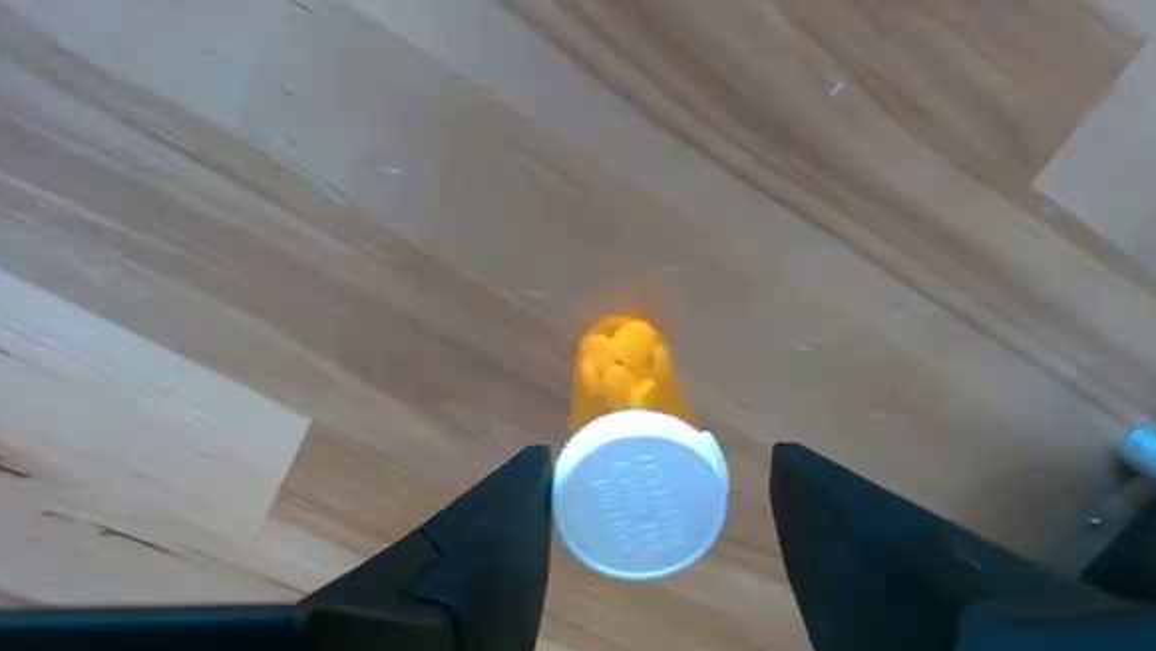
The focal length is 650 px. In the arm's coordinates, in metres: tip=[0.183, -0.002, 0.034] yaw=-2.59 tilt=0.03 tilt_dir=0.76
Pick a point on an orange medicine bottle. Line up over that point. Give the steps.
Orange medicine bottle: at (635, 462)
Where the gripper would land: (675, 469)
Gap right in the picture: about -0.006 m
Gap up in the picture: about 0.009 m
Picture right, in the arm's axes = (cos(yaw), sin(yaw)) = (cos(-2.59), sin(-2.59)) = (-0.852, -0.524)
Picture up, in the arm's axes = (-sin(yaw), cos(yaw)) = (0.524, -0.852)
Move = gap right * picture right + gap up * picture up = -0.006 * (-0.852, -0.524) + 0.009 * (0.524, -0.852) = (0.010, -0.005) m
Target = tip + move = (0.183, -0.002) + (0.010, -0.005) = (0.193, -0.007) m
Distance to move = sqrt(0.010^2 + (-0.005)^2) = 0.011 m
Lined up already (within 0.02 m)? 0.011 < 0.02, so yes
